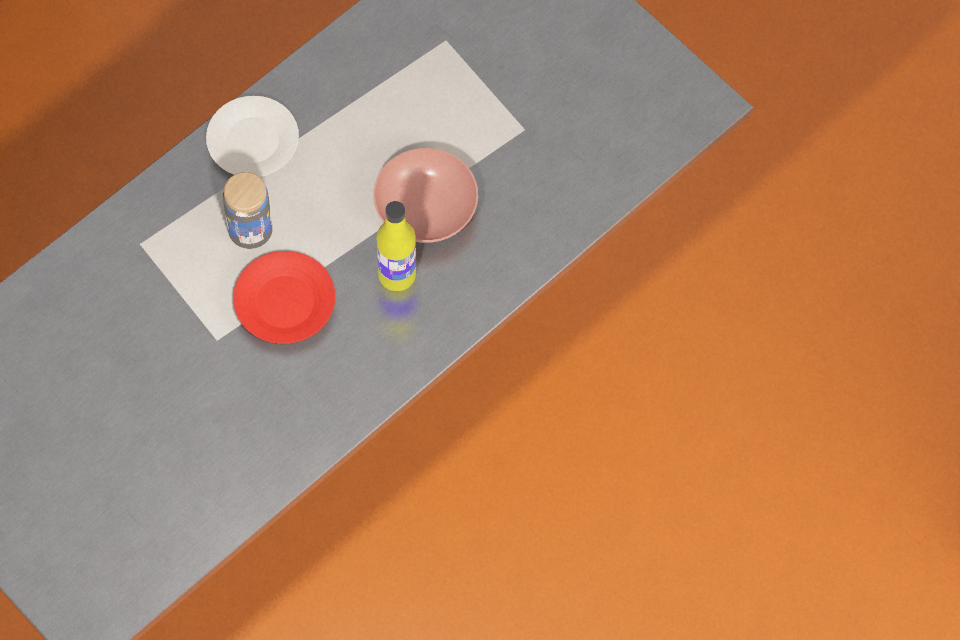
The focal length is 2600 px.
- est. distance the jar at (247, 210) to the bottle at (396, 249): 0.24 m
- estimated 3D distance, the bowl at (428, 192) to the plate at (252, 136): 0.30 m
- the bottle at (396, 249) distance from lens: 4.01 m
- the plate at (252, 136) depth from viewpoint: 4.25 m
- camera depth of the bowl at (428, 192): 4.21 m
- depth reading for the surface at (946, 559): 4.66 m
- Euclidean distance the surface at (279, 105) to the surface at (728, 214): 1.06 m
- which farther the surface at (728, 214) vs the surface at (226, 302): the surface at (728, 214)
